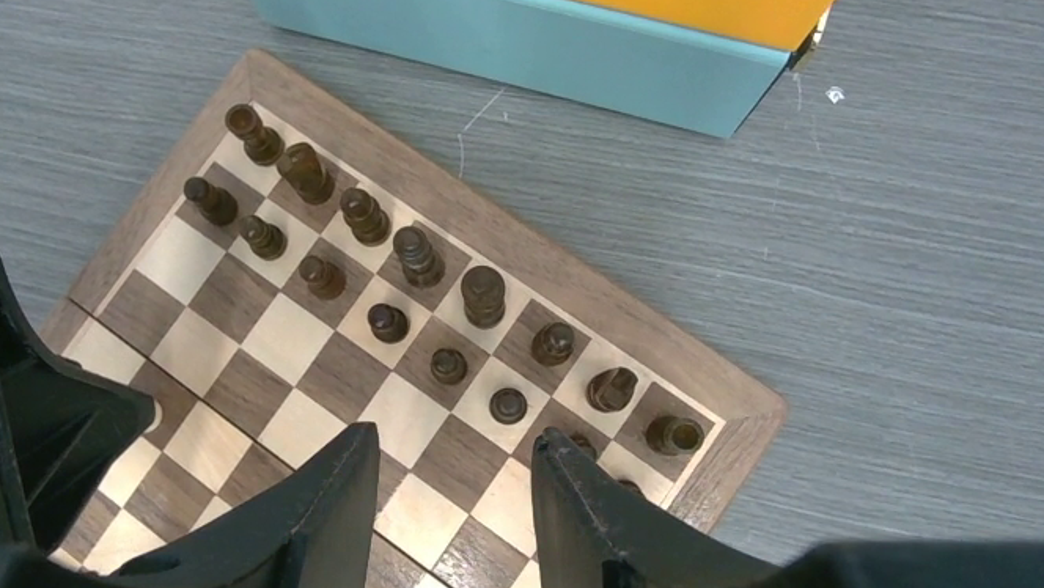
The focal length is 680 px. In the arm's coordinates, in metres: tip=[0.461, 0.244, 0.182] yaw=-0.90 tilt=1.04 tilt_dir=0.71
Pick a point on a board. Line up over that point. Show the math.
Board: at (186, 318)
Going straight down, the gripper lands at: (478, 456)
Offset right in the picture ≈ -0.129 m
Offset up in the picture ≈ 0.061 m
Picture right, in the arm's axes = (cos(yaw), sin(yaw)) = (cos(-0.90), sin(-0.90)) = (0.622, -0.783)
Picture up, in the arm's axes = (-sin(yaw), cos(yaw)) = (0.783, 0.622)
Move = offset right * picture right + offset up * picture up = -0.129 * (0.622, -0.783) + 0.061 * (0.783, 0.622) = (-0.032, 0.139) m
Goal = tip + move = (0.461, 0.244) + (-0.032, 0.139) = (0.429, 0.383) m
Distance to move = sqrt((-0.032)^2 + 0.139^2) = 0.143 m
Lined up already (within 0.02 m)? 0.143 >= 0.02, so no
